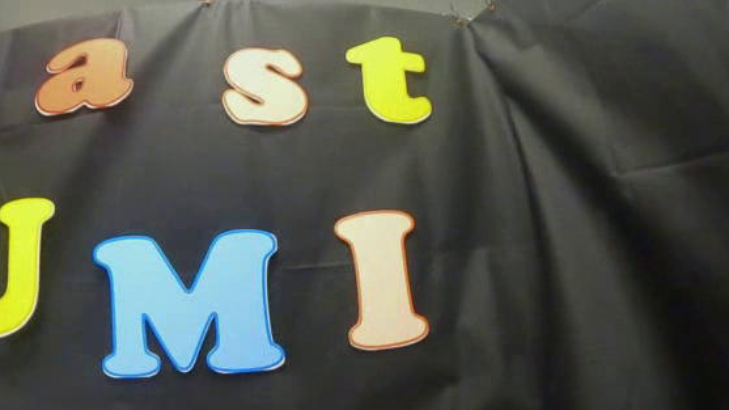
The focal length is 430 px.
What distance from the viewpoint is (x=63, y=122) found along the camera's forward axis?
716 mm

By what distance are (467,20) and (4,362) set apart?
159.0 centimetres

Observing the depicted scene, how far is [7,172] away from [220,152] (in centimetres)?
47.2

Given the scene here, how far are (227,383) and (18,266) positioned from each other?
1.625ft

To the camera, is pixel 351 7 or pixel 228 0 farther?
pixel 351 7

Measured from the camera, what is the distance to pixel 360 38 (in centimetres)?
106.6

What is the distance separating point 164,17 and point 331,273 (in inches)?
32.67

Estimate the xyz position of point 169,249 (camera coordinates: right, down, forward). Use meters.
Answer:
(-0.368, 0.091, 0.731)

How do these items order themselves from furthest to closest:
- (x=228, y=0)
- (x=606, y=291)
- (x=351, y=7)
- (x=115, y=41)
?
(x=351, y=7)
(x=228, y=0)
(x=115, y=41)
(x=606, y=291)

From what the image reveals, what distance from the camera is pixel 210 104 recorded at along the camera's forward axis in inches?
33.44

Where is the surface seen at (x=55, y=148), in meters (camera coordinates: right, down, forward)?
(-0.622, -0.163, 0.695)

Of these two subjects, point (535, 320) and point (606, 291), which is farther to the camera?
point (535, 320)

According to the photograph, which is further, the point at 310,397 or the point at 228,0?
the point at 228,0

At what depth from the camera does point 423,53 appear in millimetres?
1107

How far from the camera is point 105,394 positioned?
59.9cm

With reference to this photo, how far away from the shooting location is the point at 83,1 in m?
1.74

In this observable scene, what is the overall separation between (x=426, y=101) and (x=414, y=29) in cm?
30.8

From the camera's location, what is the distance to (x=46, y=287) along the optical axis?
616 millimetres

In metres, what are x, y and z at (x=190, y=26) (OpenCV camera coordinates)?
(-0.393, -0.529, 0.906)

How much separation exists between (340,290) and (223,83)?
57.6 cm

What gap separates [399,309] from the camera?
840mm

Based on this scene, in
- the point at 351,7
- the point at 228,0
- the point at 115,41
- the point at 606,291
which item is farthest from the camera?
the point at 351,7

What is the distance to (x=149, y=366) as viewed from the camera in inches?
25.66
